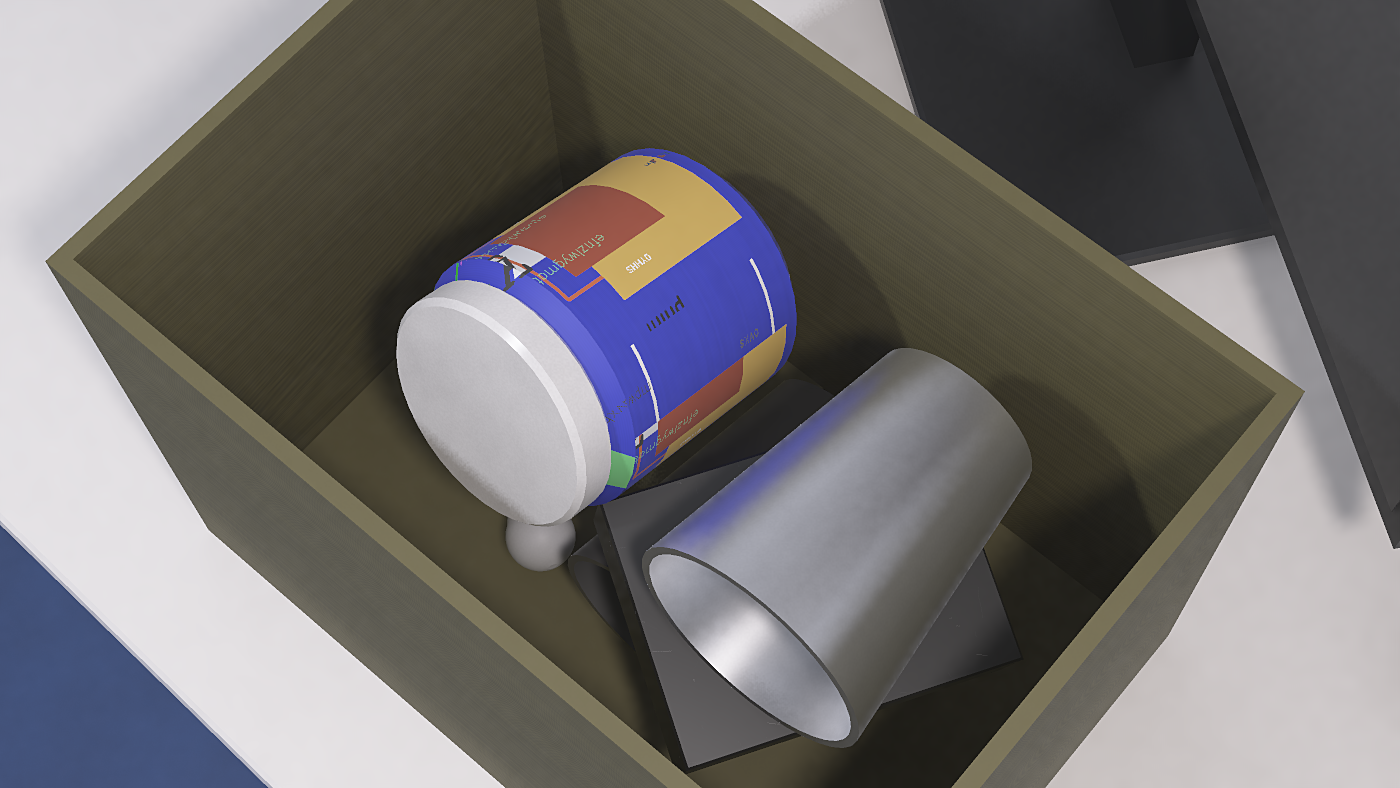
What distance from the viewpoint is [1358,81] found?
66.8 centimetres

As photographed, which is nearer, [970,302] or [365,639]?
[970,302]

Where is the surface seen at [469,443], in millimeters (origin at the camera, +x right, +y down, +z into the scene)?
(-72, 15, 705)

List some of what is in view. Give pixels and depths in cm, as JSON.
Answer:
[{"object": "cup", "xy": [843, 543], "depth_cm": 64.1}]

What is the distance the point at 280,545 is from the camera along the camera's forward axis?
0.750 m

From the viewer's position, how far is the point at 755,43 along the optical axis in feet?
2.269

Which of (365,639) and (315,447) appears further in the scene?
(315,447)

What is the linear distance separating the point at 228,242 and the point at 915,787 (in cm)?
30.8

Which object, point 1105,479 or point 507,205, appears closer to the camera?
point 1105,479

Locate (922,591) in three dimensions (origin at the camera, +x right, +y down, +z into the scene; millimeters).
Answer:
(64, 57, 654)

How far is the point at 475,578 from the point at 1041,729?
0.279 meters

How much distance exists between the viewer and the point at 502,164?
846mm

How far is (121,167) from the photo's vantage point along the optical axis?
91.8 cm

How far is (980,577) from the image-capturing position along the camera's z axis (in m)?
0.720

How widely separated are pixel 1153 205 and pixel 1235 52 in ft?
0.432

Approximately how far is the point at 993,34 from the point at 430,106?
26.8cm

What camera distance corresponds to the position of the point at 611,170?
0.722m

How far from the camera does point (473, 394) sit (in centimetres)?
68.8
